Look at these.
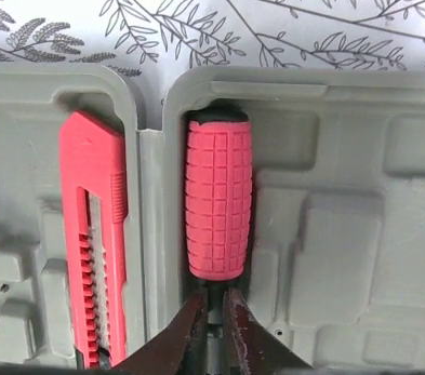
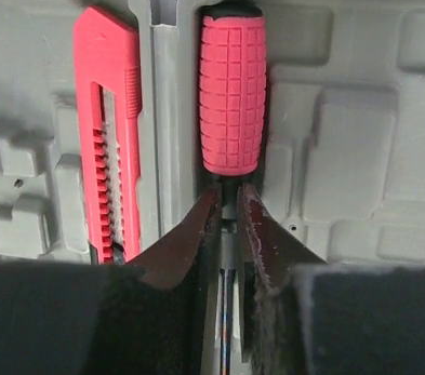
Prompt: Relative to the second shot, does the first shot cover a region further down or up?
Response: up

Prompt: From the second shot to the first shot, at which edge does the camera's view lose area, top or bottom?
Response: bottom

